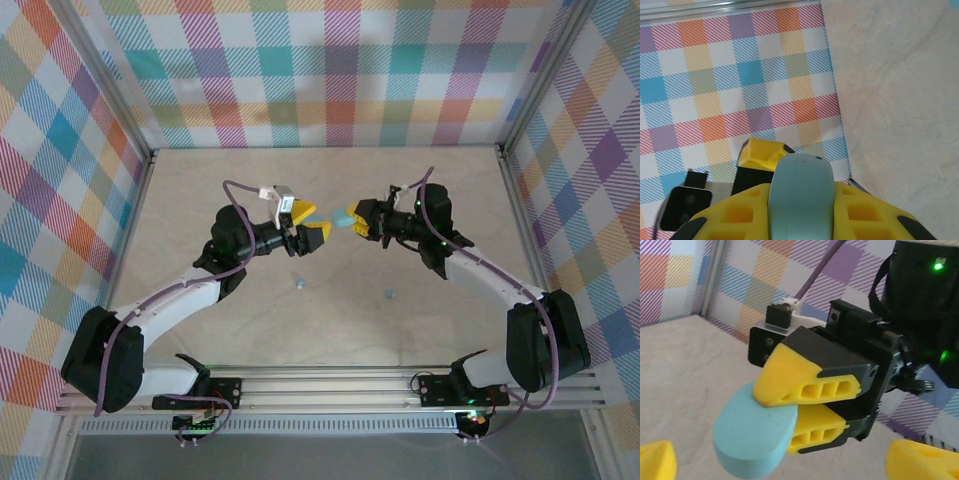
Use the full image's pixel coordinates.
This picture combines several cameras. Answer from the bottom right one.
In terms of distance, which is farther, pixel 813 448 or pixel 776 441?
pixel 813 448

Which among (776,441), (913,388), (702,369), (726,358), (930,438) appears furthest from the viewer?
(930,438)

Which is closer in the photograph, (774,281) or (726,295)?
(774,281)

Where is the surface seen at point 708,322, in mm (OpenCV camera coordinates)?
(-267, -110, 769)

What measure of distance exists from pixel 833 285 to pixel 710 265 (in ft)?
1.202

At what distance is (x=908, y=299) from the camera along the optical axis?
0.229 m

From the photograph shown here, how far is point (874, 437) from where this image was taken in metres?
0.615

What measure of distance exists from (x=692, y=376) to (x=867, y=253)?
492 millimetres

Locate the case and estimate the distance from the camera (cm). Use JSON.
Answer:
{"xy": [759, 432], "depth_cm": 13.8}

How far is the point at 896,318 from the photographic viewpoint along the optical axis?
24.7 cm

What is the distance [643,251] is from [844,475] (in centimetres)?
60.9

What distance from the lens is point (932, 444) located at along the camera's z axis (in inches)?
27.06

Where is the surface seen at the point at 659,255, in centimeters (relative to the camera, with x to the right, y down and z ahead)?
(-32.6, -24.4, 59.0)

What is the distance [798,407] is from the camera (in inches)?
7.27

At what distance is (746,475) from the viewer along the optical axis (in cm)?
13.2

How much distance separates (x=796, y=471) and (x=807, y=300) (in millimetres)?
450

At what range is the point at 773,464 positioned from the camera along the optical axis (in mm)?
136

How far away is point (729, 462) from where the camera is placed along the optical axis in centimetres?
13.0
